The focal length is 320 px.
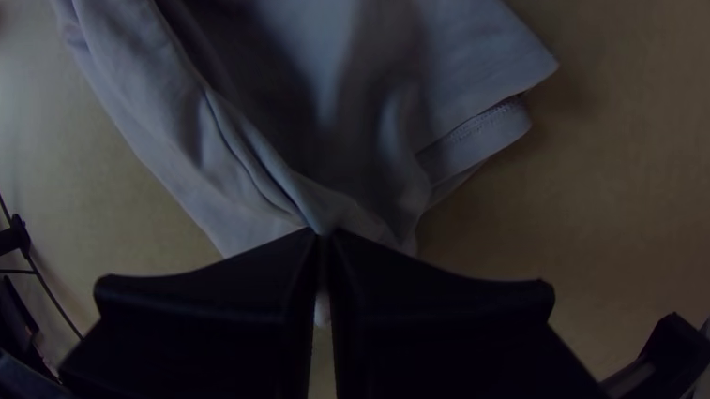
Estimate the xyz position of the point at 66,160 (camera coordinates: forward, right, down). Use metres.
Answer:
(0.188, -0.240, -0.022)

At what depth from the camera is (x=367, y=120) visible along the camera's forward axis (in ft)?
0.45

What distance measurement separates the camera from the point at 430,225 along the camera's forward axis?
165 millimetres

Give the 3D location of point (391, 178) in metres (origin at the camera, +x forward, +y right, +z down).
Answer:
(0.143, 0.016, -0.009)

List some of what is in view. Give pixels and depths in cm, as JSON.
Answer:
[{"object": "hem", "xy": [475, 127], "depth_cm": 13.5}]

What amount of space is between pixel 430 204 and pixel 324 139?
0.06m

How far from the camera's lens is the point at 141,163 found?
0.18 meters

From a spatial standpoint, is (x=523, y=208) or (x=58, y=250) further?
(x=58, y=250)

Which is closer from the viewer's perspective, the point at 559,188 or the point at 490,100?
the point at 490,100

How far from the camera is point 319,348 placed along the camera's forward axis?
0.653 ft

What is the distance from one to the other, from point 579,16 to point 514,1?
42 millimetres

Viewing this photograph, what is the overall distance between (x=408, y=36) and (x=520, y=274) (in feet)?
0.47

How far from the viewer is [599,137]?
140 millimetres

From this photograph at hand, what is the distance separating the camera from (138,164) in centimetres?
17.7

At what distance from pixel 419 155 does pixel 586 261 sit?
13.4 centimetres

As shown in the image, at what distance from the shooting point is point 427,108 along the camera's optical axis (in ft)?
0.45

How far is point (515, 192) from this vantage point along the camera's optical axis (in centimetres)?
15.5

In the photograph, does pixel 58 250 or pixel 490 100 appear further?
pixel 58 250
